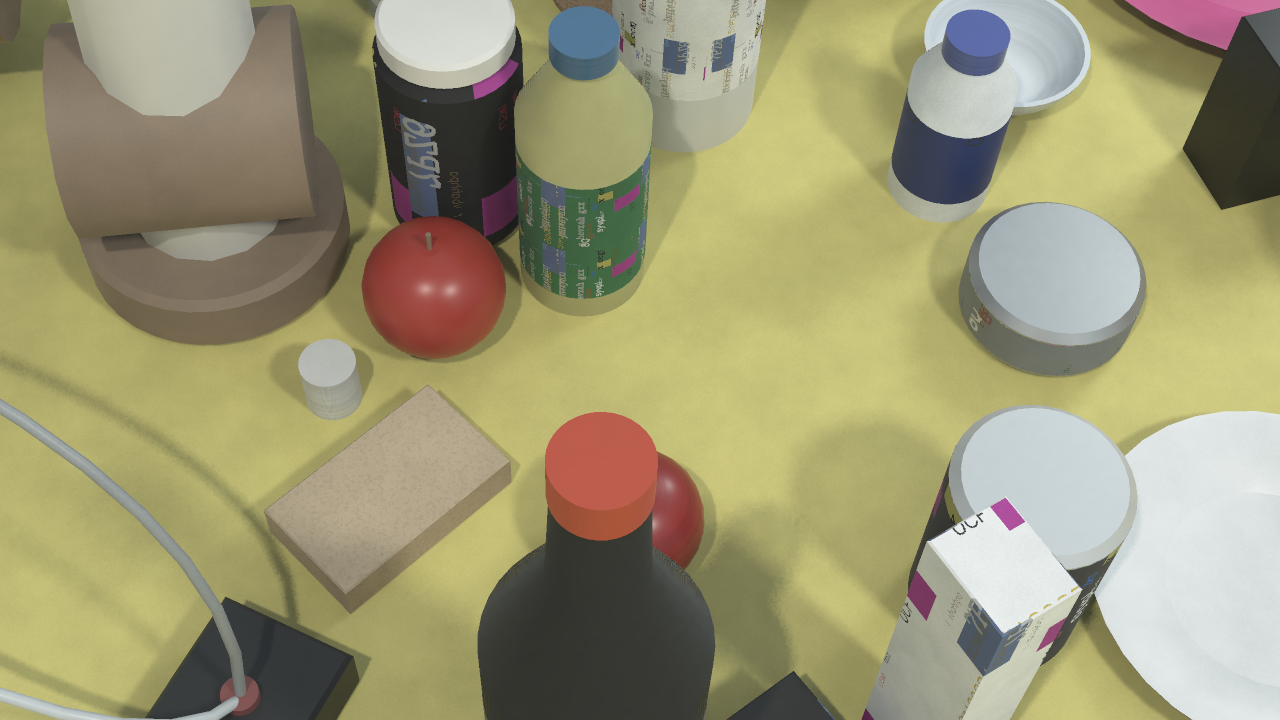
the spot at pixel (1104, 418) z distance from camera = 83.0 centimeters
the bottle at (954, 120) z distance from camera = 82.8 centimeters
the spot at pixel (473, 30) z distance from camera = 77.0 centimeters
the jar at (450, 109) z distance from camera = 77.6 centimeters
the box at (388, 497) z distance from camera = 77.1 centimeters
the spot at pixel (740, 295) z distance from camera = 86.3 centimeters
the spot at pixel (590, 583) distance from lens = 49.1 centimeters
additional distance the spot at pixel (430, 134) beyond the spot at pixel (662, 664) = 26.2 centimeters
